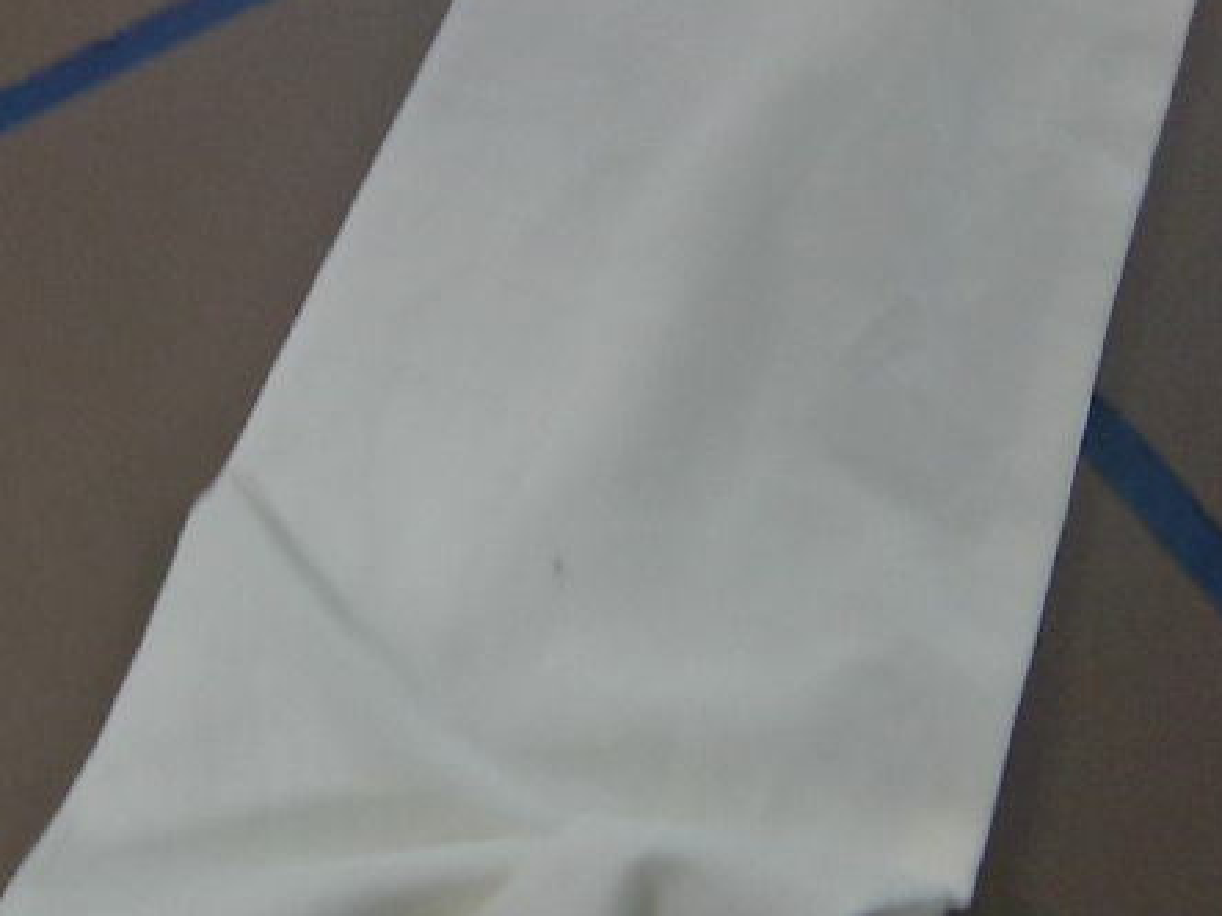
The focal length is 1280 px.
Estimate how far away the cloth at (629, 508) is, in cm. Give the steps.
Actual span ≈ 13.0 cm
Edges: (291, 340), (1014, 701)
Span in pixels = √((1014 − 291)² + (701 − 340)²) = 808 px
Distance = focal length × actual span / span in pixels = 1280 × 13.0 / 808 = 20.6 cm
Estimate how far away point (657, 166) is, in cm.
23.1
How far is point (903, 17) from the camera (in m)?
0.239
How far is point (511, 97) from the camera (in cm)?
24.1
